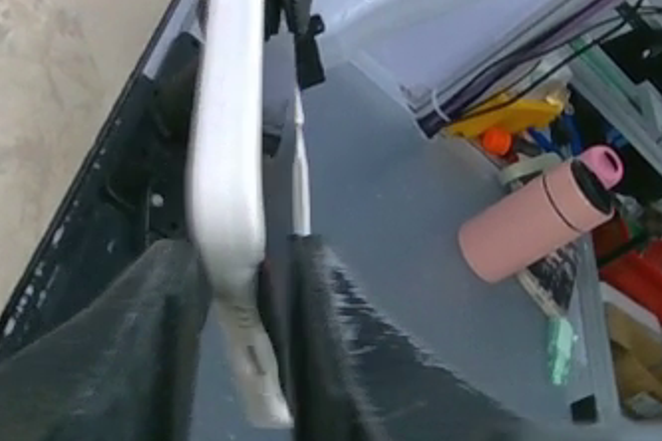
| the pink bottle at (555, 209) - width | 62mm |
| longest side of the pink bottle at (555, 209) | 178mm |
| estimated depth of the pink bottle at (555, 209) | 767mm |
